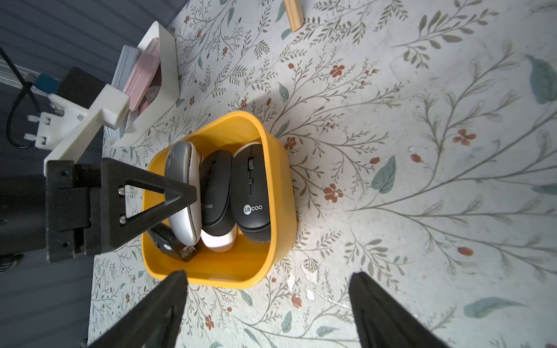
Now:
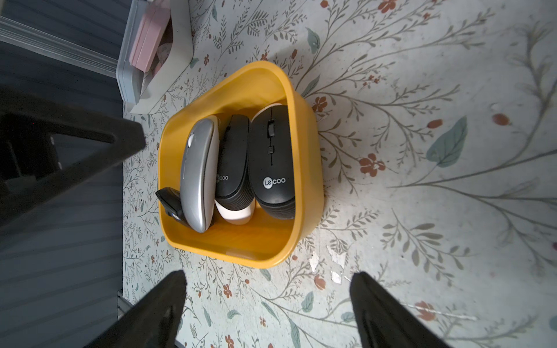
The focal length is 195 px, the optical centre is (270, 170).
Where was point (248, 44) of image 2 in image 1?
[230, 91]
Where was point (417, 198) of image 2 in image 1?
[368, 219]
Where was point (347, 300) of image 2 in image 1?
[321, 314]
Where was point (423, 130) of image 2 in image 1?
[367, 165]
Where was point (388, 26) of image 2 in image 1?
[338, 87]
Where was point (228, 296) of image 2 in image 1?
[210, 327]
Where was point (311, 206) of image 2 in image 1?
[285, 229]
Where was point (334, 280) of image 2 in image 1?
[309, 297]
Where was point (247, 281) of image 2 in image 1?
[230, 309]
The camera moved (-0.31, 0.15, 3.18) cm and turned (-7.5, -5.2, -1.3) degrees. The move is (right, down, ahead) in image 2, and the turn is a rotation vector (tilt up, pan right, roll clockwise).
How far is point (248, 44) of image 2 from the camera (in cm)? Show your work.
Same point in image 1: (230, 91)
Lens distortion: small, but non-square pixels can throw off triangulation
Estimated depth ≈ 27.8 cm
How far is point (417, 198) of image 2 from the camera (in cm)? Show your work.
Same point in image 1: (368, 219)
Lens distortion: small
With the camera's turn undone = (368, 219) rotated by (7.5, 5.2, 1.3) degrees = (388, 197)
Disparity in x = 388 − 417 = -29 px
Pixels from centre = 388 − 270 = 118 px
Depth = (focal length × move right − pixels from centre × move ahead) ÷ disparity = (195 × (-0.31) − 118 × 3.18) ÷ (-29) = (-60.45 − 375.24) ÷ (-29) = -435.69 ÷ (-29) = 15.0 cm
